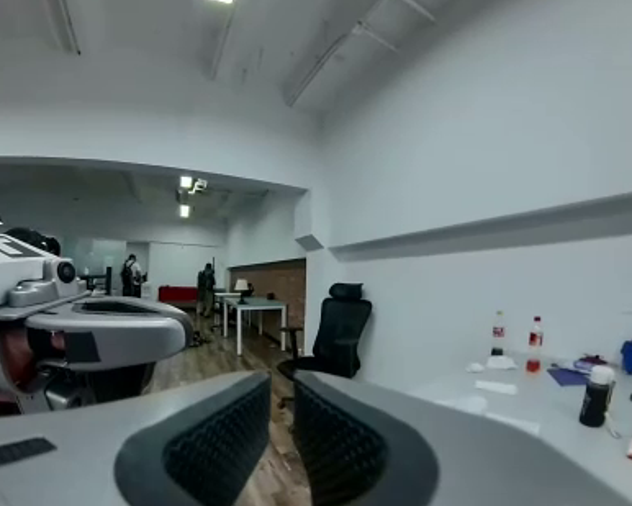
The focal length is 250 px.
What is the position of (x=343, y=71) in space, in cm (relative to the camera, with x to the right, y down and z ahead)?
(32.4, -182.0, 221.4)

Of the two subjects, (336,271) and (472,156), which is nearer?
(472,156)

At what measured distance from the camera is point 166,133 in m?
1.960

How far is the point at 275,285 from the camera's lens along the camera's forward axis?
429.5 cm

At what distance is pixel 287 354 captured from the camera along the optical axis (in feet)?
11.587

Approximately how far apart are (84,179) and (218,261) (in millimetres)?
3296

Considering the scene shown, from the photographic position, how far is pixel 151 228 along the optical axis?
14.037 ft

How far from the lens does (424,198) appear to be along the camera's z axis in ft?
5.565

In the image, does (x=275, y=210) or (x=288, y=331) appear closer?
(x=288, y=331)

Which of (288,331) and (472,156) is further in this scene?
(288,331)

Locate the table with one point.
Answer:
(534,406)

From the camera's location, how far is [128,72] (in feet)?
5.715

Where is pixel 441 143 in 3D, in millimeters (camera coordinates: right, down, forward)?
(865, -734, 1571)

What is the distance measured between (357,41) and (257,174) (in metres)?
1.564

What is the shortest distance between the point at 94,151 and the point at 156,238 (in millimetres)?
3046

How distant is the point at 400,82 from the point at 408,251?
4.591ft

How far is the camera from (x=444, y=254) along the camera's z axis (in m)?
1.706

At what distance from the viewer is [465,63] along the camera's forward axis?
1.336 m
